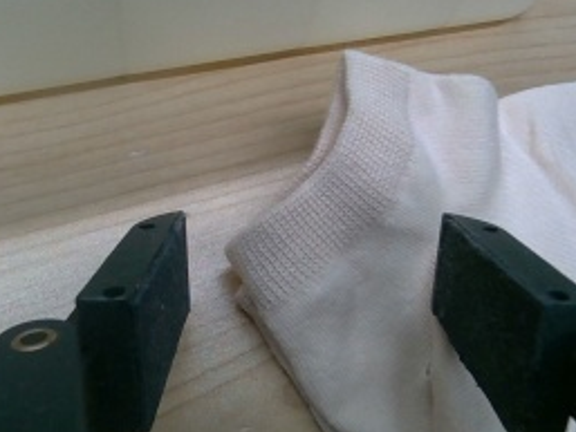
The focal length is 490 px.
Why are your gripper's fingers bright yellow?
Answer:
They aren't yellow; my gripper's fingers are dark, close to black.
Give me the range from the camera to the spot at (243, 142). Answer in a sentence.
Answer:
Relative to the camera, the spot at (243, 142) sits at a depth of 143 mm.
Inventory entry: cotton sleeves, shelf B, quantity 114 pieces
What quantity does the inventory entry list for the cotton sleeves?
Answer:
The entry lists 114 pieces.
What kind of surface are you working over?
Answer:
A light wooden surface
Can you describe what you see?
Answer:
A pale, cream-pink piece of fabric with a ribbed edge lies on a light wooden surface between two dark gripper fingers.
